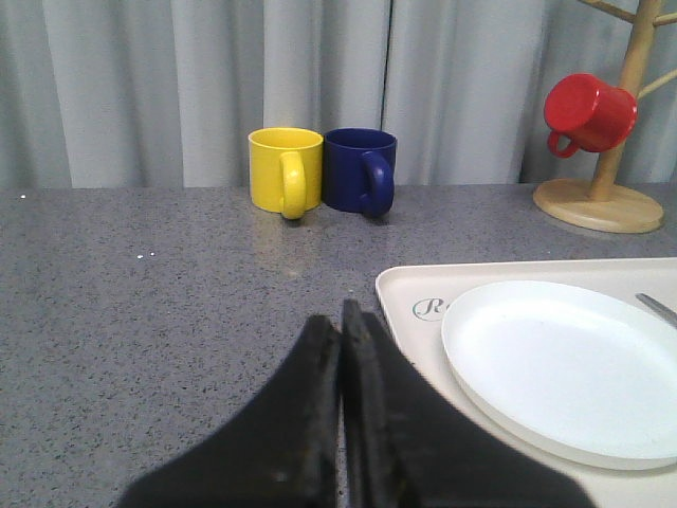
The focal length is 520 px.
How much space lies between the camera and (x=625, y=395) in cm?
36.1

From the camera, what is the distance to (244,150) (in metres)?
0.694

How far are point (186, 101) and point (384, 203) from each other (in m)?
0.271

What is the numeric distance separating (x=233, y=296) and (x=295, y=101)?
0.295 metres

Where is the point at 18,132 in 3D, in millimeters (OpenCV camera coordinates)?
(-404, -123, 659)

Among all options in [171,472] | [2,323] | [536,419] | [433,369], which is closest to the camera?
[171,472]

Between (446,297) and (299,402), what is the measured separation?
1.317 ft

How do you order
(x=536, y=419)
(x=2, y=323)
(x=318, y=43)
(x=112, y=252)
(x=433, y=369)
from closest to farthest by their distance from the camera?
(x=536, y=419) → (x=433, y=369) → (x=2, y=323) → (x=112, y=252) → (x=318, y=43)

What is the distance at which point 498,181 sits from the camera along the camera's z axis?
73.4 centimetres

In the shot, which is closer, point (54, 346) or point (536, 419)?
point (536, 419)

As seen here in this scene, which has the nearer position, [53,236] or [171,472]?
[171,472]

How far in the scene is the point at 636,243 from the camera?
1.919ft

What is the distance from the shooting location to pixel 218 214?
610 millimetres

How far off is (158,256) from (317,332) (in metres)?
0.442

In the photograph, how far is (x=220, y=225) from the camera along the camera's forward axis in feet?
1.905

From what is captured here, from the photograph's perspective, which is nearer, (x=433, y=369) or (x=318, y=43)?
(x=433, y=369)

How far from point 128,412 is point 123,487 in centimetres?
5.5

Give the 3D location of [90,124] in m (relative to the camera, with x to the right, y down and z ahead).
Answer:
(-0.301, -0.128, 0.632)

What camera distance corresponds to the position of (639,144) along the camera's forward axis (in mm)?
749

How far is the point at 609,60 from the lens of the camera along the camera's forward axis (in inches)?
26.31

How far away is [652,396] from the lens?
36.1 centimetres

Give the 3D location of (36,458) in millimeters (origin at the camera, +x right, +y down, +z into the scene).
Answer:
(-173, 131, 299)

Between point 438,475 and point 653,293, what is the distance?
1.687 ft
